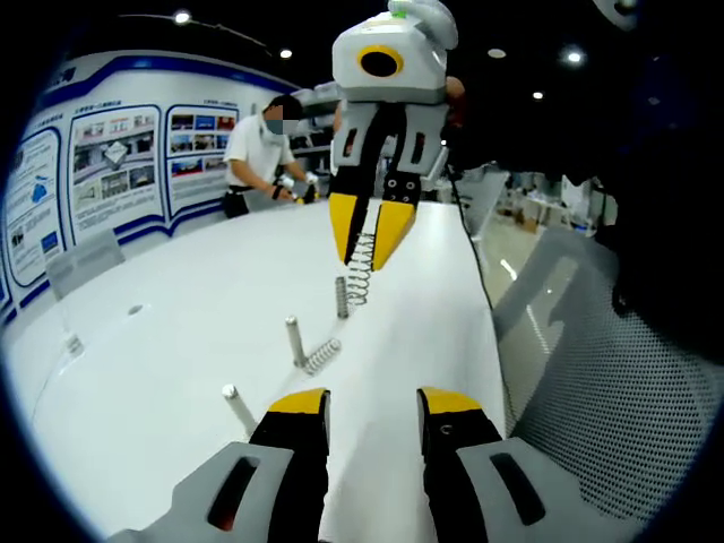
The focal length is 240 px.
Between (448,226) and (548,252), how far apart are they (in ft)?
2.044

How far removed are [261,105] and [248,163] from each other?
1930mm

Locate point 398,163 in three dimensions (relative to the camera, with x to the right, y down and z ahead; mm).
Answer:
(20, -74, 143)

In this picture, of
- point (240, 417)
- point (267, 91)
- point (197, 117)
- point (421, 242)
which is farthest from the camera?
point (267, 91)

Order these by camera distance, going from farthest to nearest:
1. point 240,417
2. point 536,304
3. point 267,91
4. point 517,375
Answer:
point 267,91 → point 536,304 → point 517,375 → point 240,417

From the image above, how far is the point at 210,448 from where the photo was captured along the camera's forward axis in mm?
129

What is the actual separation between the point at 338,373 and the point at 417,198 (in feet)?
0.590

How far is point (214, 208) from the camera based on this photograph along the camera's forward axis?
79.47 inches

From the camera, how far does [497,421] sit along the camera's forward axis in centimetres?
16.3

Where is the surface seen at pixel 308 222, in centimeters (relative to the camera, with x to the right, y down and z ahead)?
(-24.0, -22.1, 91.7)

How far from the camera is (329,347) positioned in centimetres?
25.7

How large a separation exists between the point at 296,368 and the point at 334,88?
8.760 feet

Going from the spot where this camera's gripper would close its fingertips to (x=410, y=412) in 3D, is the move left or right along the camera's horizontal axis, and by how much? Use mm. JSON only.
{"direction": "right", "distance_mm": 33}

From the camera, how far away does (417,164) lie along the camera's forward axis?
139 mm

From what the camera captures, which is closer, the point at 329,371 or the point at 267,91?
the point at 329,371

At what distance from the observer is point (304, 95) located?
202.6cm

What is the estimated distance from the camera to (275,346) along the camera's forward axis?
26.0cm

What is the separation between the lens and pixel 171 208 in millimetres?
1534

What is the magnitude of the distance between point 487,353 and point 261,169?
1.439 meters

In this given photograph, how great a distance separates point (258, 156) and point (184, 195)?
1.164m

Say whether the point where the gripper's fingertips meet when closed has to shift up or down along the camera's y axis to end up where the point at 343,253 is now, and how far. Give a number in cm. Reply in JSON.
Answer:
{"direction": "up", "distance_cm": 7.4}

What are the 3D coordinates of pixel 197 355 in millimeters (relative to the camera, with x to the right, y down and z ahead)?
(-210, 96, 229)

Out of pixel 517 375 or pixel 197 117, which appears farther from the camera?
pixel 197 117

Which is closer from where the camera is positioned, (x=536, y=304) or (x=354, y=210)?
(x=354, y=210)

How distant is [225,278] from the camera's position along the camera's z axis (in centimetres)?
42.9

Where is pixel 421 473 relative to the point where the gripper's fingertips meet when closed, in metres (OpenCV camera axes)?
(0.035, 0.085, 0.014)

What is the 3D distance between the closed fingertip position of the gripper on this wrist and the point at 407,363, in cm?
13.5
